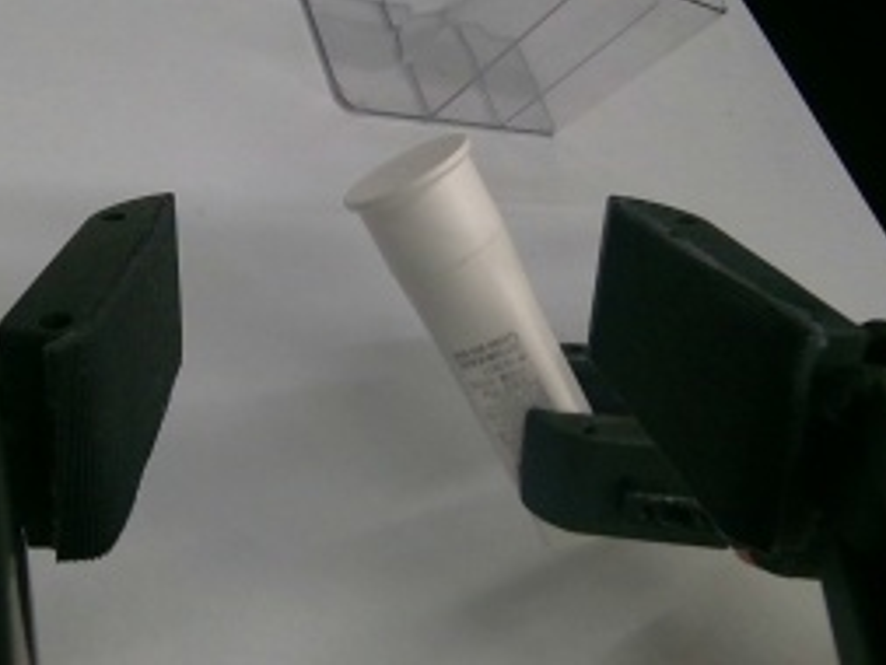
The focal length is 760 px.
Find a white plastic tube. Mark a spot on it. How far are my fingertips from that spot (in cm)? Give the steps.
Where the fingertips would meet: at (404, 258), depth ≈ 11.2 cm
White plastic tube: at (421, 201), depth ≈ 14.0 cm
Forward = object depth − fingertip depth = 14.0 − 11.2 = 2.8 cm
Right of the fingertips ≈ 0.6 cm
Down from the fingertips ≈ -1.0 cm
Distance = √(forward² + right² + down²) = √(2.8² + 0.6² + (-1.0)²) = 3.0 cm
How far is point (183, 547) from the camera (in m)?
0.169
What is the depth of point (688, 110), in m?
0.450
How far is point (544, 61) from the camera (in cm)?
27.5
